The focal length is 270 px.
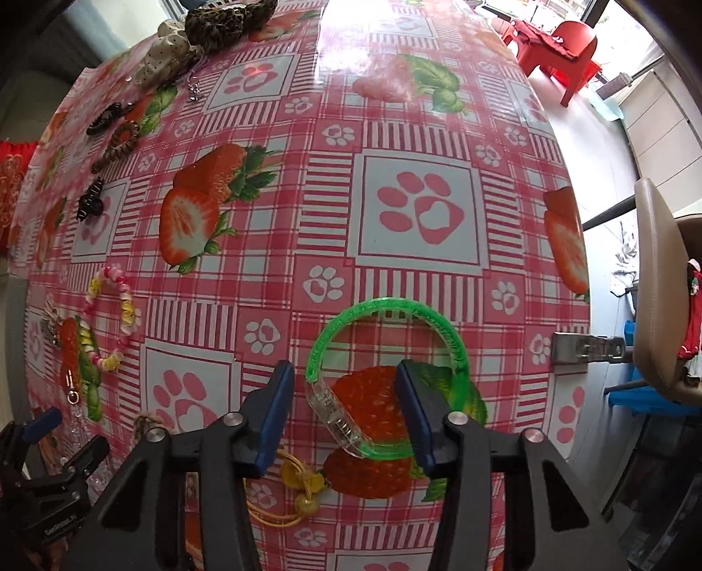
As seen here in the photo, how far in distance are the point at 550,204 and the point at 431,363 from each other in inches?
5.40

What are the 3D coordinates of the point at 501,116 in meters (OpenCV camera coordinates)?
(0.120, -0.139, 0.144)

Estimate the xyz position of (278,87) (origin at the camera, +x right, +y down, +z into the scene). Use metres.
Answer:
(-0.050, -0.160, 0.153)

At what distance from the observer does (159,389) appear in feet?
0.425

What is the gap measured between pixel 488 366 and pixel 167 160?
25.4 cm

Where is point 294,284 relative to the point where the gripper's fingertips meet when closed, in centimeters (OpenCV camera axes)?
(-2.6, -4.4, 0.4)

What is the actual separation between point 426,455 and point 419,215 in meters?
0.114

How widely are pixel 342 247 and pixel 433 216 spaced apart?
52mm

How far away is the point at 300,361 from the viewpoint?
128 mm

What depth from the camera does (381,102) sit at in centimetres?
14.7

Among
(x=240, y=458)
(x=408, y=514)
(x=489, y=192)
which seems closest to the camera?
(x=240, y=458)

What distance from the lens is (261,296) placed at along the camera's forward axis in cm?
13.3

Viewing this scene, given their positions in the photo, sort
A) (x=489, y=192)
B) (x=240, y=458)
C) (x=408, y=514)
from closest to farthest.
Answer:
(x=240, y=458)
(x=408, y=514)
(x=489, y=192)

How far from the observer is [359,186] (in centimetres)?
13.9

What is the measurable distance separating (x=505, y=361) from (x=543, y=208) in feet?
0.341

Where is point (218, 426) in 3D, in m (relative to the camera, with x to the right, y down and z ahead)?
(-0.038, 0.038, 0.069)

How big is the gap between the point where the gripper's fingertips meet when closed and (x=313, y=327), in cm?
2.8

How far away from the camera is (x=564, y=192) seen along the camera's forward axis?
136 millimetres

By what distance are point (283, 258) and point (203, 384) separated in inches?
3.20

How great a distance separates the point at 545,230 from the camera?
0.133 metres

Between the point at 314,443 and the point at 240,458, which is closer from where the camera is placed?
the point at 240,458

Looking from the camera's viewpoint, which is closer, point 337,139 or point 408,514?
point 408,514

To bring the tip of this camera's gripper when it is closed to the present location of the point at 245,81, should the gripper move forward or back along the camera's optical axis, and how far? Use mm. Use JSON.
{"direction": "forward", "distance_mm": 28}

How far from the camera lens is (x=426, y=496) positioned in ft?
0.382

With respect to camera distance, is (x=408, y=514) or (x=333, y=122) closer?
(x=408, y=514)

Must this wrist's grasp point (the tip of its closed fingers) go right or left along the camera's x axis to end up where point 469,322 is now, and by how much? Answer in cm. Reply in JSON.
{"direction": "right", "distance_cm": 6.3}

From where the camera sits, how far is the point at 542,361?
0.124 metres
